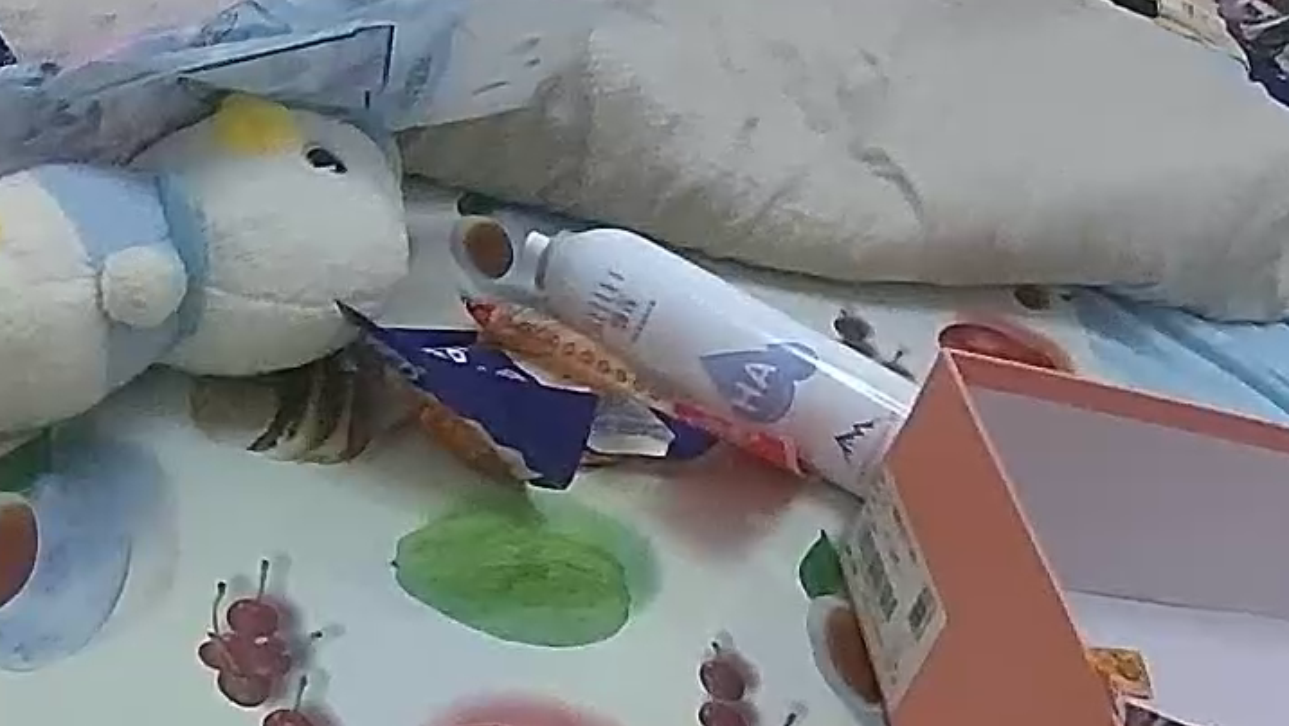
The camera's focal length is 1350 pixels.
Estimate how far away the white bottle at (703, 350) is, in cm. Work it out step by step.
Physical size ≈ 5.9 cm
Edge pixels: (677, 399), (738, 288)
Size in pixels = √((738 − 677)² + (399 − 288)²) = 127 px
Depth = focal length × physical size ÷ size in pixels = 1350 × 5.9 ÷ 127 = 62.7 cm
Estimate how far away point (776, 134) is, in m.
0.756
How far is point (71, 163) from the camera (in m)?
0.494
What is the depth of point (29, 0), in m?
0.624
